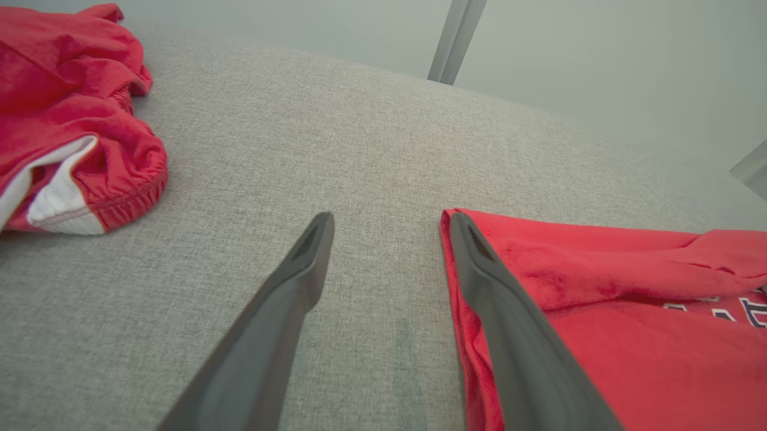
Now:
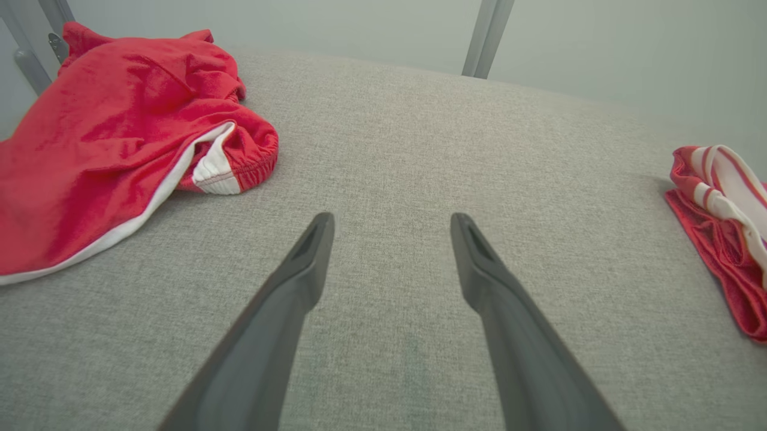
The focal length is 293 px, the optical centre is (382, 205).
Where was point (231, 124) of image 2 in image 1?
[92, 139]
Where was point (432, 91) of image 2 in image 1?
[388, 97]
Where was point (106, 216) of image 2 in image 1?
out of view
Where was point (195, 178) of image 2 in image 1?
[31, 217]
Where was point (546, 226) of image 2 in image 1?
hidden
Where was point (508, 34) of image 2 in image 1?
[478, 37]
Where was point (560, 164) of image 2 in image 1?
[524, 195]
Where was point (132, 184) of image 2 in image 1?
out of view
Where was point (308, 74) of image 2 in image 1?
[241, 66]
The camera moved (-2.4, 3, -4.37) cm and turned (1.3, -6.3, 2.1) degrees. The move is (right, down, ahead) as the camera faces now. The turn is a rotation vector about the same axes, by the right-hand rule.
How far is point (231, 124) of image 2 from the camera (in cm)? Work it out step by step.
Match in image 1: (92, 139)
Lens distortion: too large to triangulate
Depth ≈ 19.0 cm
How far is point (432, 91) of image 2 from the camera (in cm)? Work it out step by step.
Match in image 1: (388, 97)
Lens distortion: small
Corrected for the turn = (388, 97) rotated by (-1.3, 6.3, -2.1) degrees = (416, 103)
Disparity in x = 416 - 432 = -16 px
Pixels from centre = 416 - 382 = 34 px
Depth = (focal length × move right - pixels from centre × move ahead) / disparity = (293 × (-2.4) - 34 × (-4.37)) / (-16) = (-703.2 - (-148.58)) / (-16) = -554.62 / (-16) = 34.7 cm
